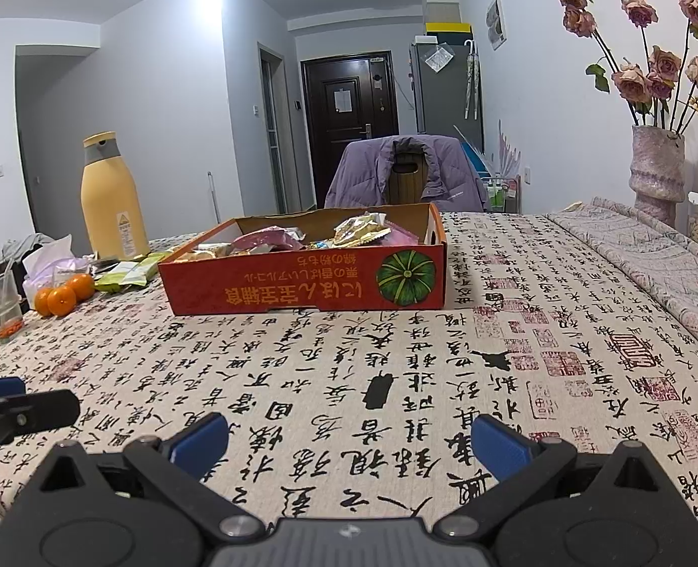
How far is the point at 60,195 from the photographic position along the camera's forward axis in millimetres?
2993

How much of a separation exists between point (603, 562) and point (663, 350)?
0.340 meters

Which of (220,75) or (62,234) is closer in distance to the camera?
(220,75)

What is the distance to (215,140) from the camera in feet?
8.912

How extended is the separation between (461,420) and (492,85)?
2764mm

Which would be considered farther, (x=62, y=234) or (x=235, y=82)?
(x=62, y=234)

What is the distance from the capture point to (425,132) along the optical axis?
2.950m

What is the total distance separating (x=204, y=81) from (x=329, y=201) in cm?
203.3

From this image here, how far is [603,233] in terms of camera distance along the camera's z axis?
0.587 meters

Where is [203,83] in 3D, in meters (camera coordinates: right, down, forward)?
(-1.150, -1.641, 2.535)

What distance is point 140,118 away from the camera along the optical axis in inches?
104.84

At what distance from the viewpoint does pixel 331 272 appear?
0.374m

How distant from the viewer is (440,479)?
0.597 ft

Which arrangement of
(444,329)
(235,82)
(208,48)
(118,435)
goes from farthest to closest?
(235,82) → (208,48) → (444,329) → (118,435)

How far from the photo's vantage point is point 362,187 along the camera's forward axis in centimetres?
133.5

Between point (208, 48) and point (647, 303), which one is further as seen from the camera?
point (208, 48)

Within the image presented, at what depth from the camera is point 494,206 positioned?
75.62 inches

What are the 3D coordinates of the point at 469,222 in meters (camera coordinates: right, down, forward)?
(0.241, -0.126, 0.718)

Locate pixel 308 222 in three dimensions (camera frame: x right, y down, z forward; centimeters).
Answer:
(-6.3, -9.8, 58.8)

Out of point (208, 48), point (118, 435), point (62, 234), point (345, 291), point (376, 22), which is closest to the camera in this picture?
point (118, 435)

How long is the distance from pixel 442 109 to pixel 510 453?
3.234 m

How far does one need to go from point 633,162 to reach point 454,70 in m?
2.599

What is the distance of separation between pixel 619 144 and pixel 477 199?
56.4 centimetres
